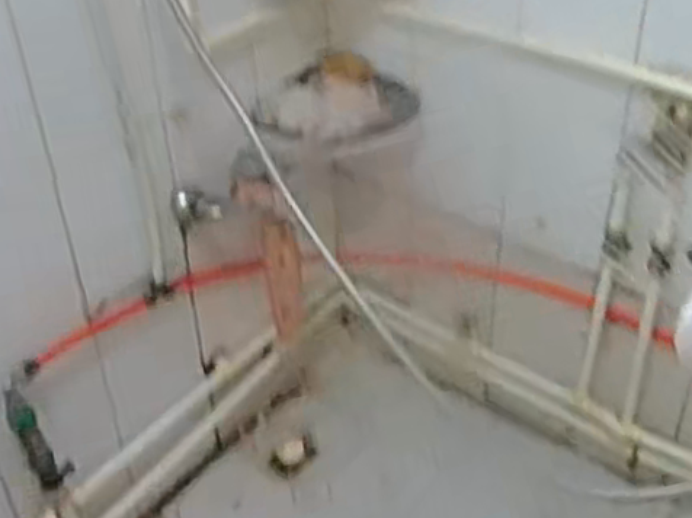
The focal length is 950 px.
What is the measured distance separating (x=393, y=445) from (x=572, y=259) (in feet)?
1.669

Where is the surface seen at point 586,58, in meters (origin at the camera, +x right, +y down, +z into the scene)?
(0.354, -0.294, 1.346)

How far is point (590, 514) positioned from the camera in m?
1.685

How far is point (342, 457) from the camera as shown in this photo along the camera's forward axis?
1.850m

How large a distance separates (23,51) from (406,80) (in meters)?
0.640

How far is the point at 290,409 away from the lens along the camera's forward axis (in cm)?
191.1

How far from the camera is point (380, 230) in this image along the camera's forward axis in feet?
5.850

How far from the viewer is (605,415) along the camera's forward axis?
1.642 metres

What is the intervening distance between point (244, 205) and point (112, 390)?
14.00 inches

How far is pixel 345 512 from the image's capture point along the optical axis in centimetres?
178.8

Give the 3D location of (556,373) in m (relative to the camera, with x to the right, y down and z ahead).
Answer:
(0.389, 0.209, 1.724)

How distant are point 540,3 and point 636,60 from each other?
174 millimetres

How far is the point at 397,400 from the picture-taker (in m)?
1.897

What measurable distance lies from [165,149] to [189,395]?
0.479 m

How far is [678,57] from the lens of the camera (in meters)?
1.266

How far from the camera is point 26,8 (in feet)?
4.018

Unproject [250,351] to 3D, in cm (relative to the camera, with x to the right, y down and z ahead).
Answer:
(-16.7, 16.6, 179.4)
